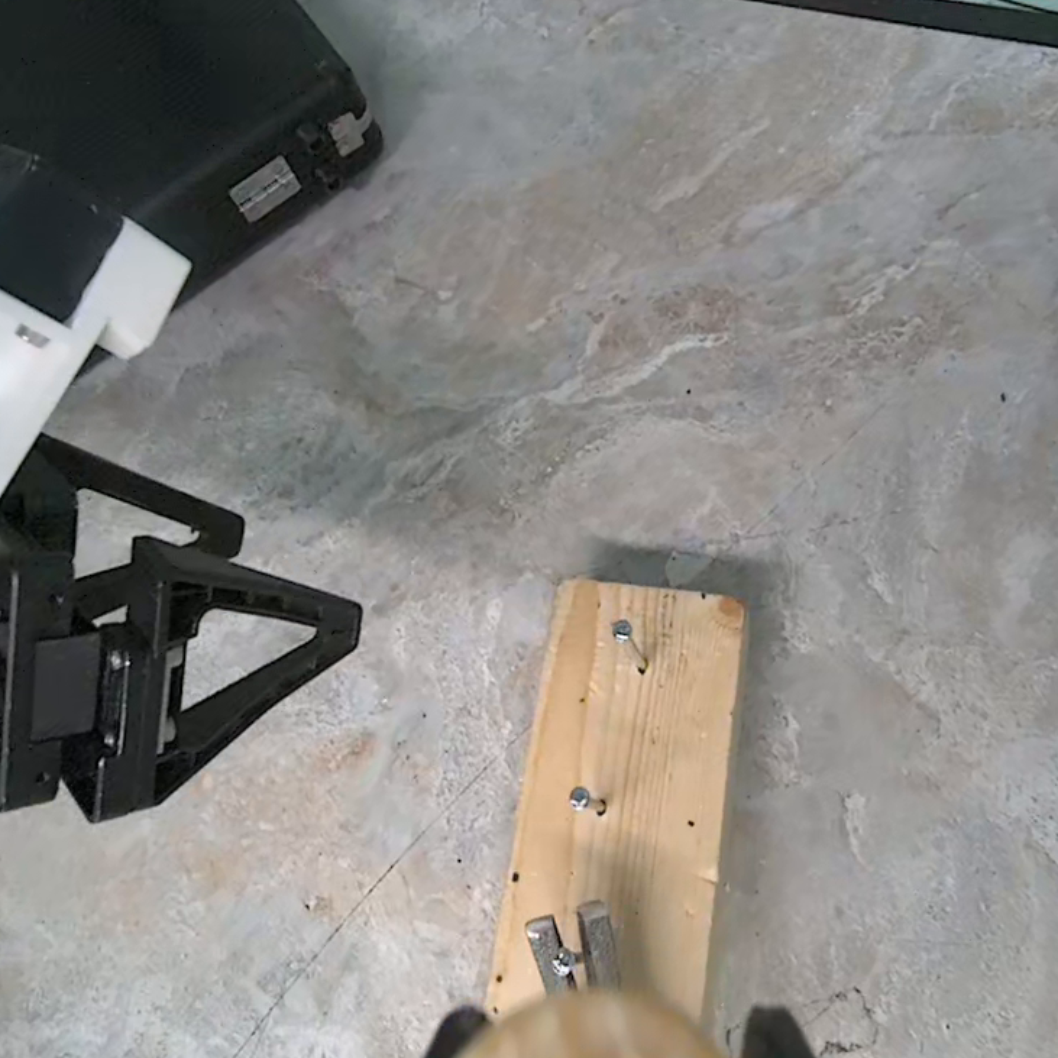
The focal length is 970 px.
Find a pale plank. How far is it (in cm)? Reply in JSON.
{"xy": [652, 711], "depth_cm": 37.8}
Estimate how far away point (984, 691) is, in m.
0.40
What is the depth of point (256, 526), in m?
0.48
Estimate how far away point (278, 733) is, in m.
0.44
